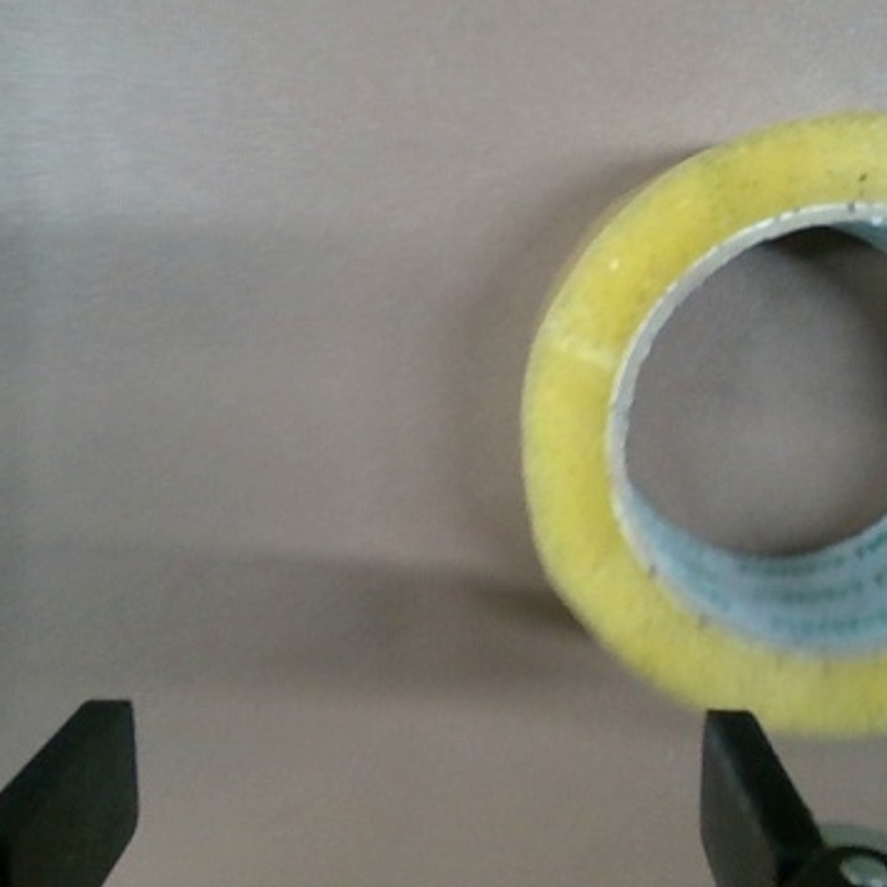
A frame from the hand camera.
Question: Move the jaws to point at the tape at pixel <885, 629>: how far each way? Use a full sentence.
Answer: To aim the arm at the tape at pixel <885, 629>, jog it 0.086 meters to the right and 0.017 meters up.

Question: Along the gripper's pointing direction, would the tape at pixel <885, 629> lie beyond a 0.03 meters advance? Write 1 for yes and 0 for no.
Answer: 0

